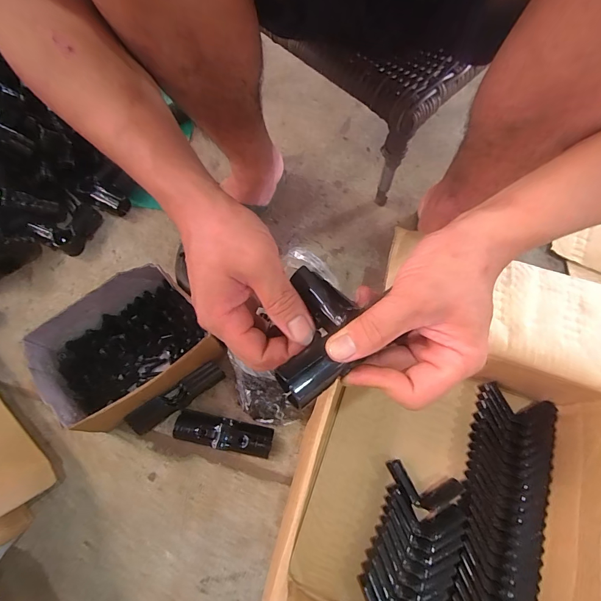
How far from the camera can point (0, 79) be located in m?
0.55

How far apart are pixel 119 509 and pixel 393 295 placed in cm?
47.3

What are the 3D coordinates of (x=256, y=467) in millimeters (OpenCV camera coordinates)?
(-59, 223, 472)

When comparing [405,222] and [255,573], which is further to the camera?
[405,222]

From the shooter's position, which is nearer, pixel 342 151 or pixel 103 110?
pixel 103 110

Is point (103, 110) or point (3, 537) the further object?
point (3, 537)

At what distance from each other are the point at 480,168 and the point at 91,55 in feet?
1.19

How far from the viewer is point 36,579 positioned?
44.9 cm

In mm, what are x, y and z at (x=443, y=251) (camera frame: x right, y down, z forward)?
(90, -31, 223)

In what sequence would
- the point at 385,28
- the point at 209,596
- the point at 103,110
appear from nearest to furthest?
1. the point at 103,110
2. the point at 385,28
3. the point at 209,596

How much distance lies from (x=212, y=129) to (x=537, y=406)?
53.8cm

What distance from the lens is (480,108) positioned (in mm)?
310

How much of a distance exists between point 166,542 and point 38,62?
0.52m

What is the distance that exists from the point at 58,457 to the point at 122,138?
0.45 meters

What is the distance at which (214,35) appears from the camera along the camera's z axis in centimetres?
27.8

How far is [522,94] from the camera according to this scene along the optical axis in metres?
0.26

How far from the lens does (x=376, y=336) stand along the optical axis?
22.0cm

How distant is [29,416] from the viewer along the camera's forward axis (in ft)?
1.62

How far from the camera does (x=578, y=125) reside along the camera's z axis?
253 millimetres

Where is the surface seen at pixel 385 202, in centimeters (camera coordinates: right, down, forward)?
(14.7, -17.0, 61.3)

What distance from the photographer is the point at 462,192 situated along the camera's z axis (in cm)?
42.4

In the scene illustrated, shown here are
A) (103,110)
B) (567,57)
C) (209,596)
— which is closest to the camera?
(567,57)

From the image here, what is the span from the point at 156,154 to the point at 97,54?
87mm
